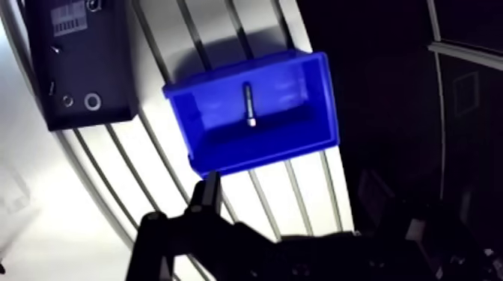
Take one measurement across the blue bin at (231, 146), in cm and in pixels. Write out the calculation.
Physical size ≈ 17.0 cm
Edge pixels: (182, 132), (332, 92)
Size in pixels = sqrt((332 - 182)^2 + (132 - 92)^2) = 155 px
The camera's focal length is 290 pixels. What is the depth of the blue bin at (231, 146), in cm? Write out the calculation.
Distance = focal length * physical size / size in pixels = 290 * 17.0 / 155 = 31.8 cm
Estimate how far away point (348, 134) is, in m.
1.396
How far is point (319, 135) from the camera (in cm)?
31.2
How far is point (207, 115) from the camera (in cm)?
34.9
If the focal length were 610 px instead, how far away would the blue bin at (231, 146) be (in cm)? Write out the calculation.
Distance = focal length * physical size / size in pixels = 610 * 17.0 / 155 = 66.9 cm
